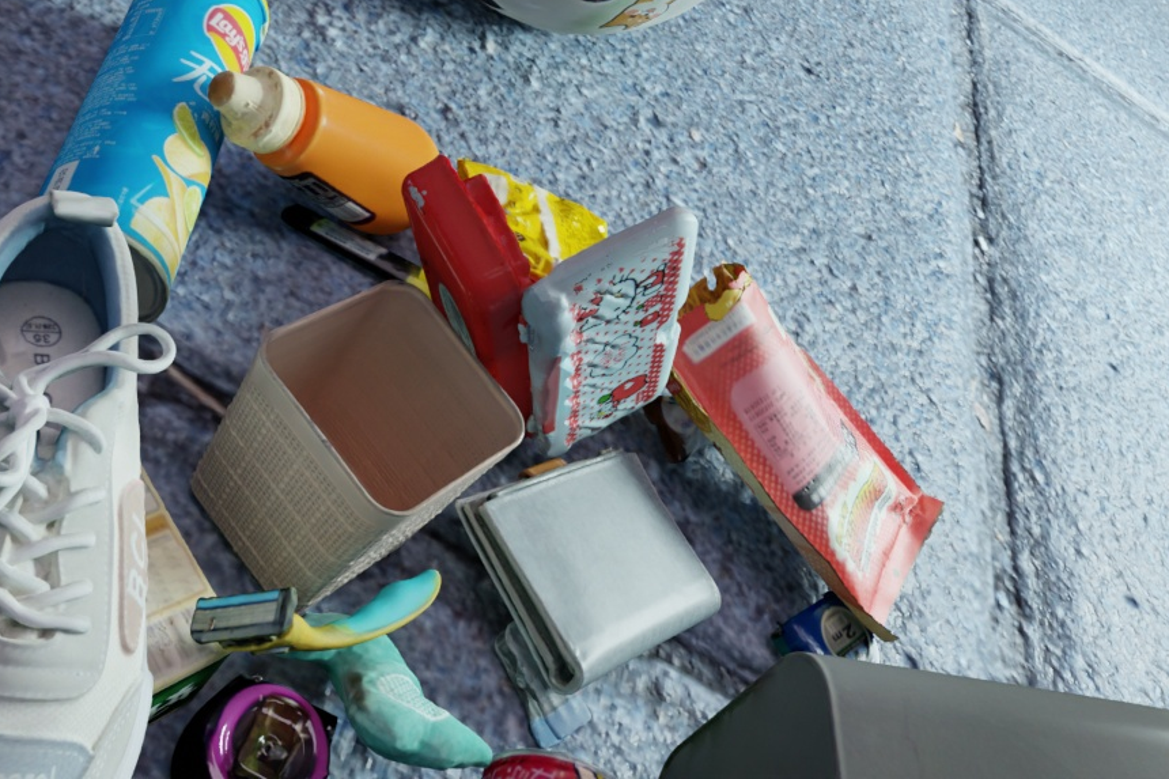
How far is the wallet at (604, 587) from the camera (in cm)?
61.4
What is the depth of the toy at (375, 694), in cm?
49.9
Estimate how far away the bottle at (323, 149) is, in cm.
63.7
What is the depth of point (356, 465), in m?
0.487
